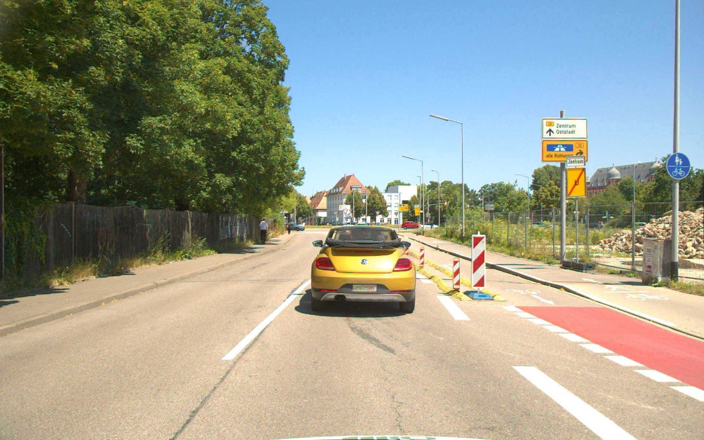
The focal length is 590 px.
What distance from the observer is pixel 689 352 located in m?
7.34

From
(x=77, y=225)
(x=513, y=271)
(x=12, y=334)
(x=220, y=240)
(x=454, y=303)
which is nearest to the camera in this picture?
(x=12, y=334)

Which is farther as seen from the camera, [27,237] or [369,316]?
[27,237]

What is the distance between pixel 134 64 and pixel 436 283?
29.6ft

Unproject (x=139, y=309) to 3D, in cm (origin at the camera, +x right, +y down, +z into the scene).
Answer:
(-412, 166, 1114)

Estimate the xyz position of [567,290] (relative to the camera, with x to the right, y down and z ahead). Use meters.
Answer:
(5.02, 1.70, 14.19)

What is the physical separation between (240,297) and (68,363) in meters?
5.73

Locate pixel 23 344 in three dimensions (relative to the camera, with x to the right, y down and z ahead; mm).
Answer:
(-4491, 1632, 7946)

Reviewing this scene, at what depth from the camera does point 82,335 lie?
8453 millimetres

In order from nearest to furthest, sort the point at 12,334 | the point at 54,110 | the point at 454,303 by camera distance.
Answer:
the point at 12,334, the point at 54,110, the point at 454,303

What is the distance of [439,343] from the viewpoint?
7694 mm

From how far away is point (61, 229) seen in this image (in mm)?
15636

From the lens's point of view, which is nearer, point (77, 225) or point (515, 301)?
point (515, 301)

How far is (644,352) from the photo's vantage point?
7.41 meters

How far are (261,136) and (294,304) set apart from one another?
58.1 ft

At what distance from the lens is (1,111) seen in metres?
8.78

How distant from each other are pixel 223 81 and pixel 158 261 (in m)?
6.89

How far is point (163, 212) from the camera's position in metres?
23.8

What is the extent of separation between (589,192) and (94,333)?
15.2 m

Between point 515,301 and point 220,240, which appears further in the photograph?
point 220,240

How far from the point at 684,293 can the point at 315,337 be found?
920cm

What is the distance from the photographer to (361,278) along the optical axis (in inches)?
361

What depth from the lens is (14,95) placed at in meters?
8.95
